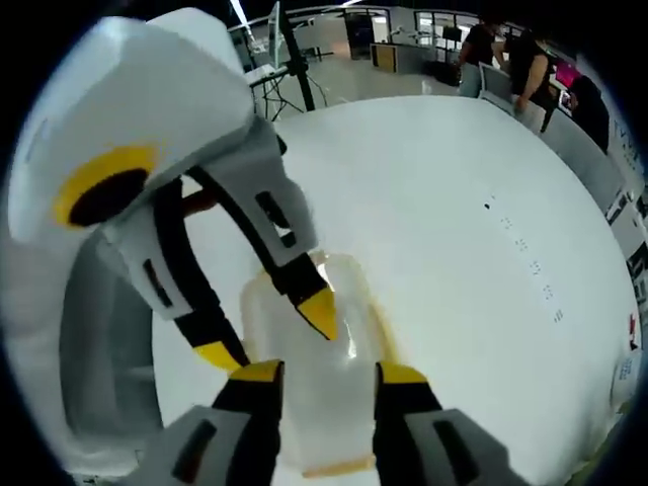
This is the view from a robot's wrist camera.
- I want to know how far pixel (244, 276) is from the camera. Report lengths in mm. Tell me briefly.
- The distance between the lens and pixel (244, 276) is 270 mm.
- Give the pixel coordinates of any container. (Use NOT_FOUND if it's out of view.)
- (324, 420)
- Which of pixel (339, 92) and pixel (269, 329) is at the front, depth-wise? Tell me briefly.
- In the depth comparison of pixel (339, 92) and pixel (269, 329), the closer one is pixel (269, 329).
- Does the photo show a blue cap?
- no
